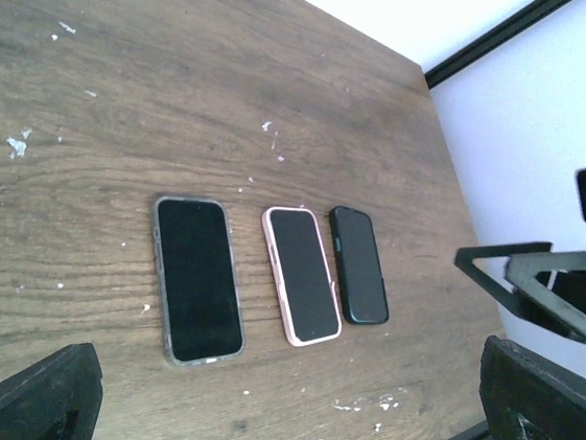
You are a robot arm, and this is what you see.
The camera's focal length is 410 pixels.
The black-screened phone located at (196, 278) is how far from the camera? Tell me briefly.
In camera coordinates, the black-screened phone located at (196, 278) has a depth of 0.371 meters.

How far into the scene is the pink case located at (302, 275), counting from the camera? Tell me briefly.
The camera is separated from the pink case located at (302, 275) by 0.452 meters.

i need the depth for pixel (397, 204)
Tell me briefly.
In this image, the depth of pixel (397, 204) is roughly 0.657 meters.

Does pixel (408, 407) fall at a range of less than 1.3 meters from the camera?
yes

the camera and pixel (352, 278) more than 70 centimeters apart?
no

